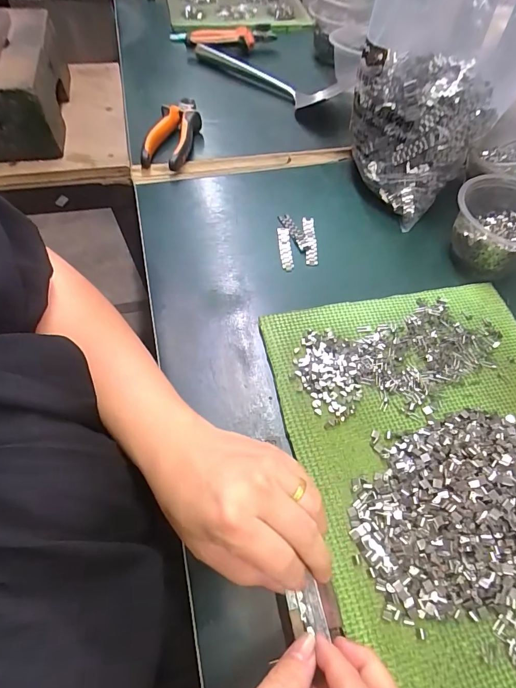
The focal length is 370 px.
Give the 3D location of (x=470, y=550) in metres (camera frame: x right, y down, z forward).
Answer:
(0.146, 0.143, 0.223)

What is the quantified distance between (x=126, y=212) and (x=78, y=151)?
9.5 cm

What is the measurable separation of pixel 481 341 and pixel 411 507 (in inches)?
7.56

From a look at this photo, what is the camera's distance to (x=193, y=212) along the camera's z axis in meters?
0.474

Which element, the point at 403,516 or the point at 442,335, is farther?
the point at 442,335

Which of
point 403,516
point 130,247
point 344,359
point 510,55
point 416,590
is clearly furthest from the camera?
point 130,247

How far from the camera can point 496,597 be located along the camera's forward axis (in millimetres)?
214

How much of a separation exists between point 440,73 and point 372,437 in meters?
0.390

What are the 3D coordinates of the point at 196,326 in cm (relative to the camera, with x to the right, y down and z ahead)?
(-5.7, -1.2, 37.2)

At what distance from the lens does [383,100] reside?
434mm

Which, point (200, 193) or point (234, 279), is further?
point (200, 193)

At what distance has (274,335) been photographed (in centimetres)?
35.3

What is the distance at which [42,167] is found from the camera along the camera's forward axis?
55.4 centimetres

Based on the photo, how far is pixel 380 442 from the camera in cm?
28.5

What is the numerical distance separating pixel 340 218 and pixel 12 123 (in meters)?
0.418

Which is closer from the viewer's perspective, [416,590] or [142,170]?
[416,590]

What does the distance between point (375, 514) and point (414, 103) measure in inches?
16.42

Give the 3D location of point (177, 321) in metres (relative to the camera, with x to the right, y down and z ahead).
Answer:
(-0.077, -0.017, 0.379)

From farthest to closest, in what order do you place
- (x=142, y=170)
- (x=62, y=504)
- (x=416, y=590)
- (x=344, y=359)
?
1. (x=142, y=170)
2. (x=344, y=359)
3. (x=416, y=590)
4. (x=62, y=504)

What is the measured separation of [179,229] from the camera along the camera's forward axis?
0.459 metres

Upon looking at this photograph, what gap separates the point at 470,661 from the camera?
0.650 feet

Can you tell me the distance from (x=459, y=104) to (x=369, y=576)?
1.504 feet

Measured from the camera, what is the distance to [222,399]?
0.321 metres
